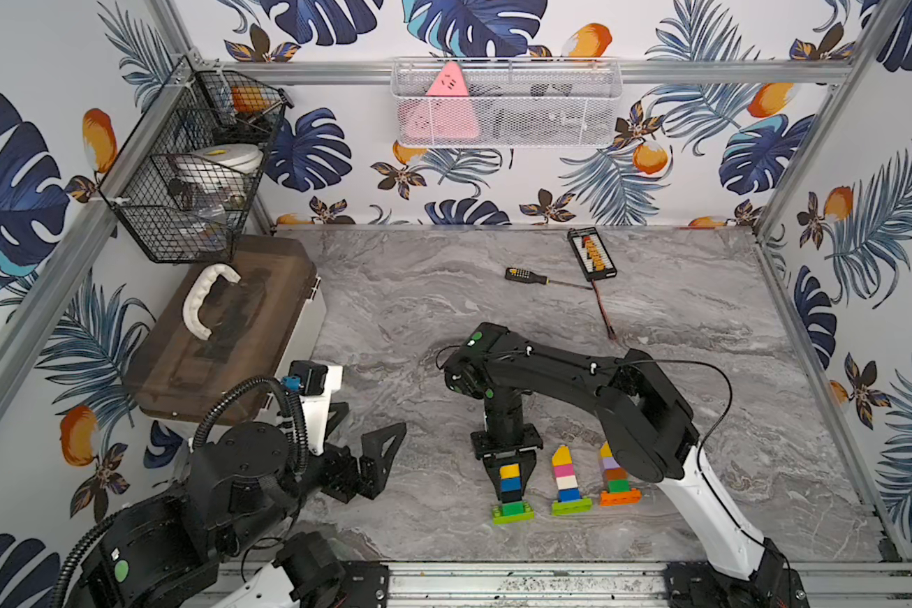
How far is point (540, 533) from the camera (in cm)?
81.6
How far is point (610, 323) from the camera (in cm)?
106.4
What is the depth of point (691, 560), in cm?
79.5
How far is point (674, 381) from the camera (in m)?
0.598
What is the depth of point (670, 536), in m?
0.817
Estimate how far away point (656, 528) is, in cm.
82.3
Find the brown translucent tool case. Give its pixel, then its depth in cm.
(232, 320), 84.1 cm
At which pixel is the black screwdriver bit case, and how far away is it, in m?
(596, 262), 1.148 m
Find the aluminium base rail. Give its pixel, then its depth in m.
(489, 594), 0.772 m
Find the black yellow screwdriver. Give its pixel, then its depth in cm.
(511, 272), 111.7 cm
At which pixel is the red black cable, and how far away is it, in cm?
(598, 292), 111.1 cm
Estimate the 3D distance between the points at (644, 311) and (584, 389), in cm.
54.8
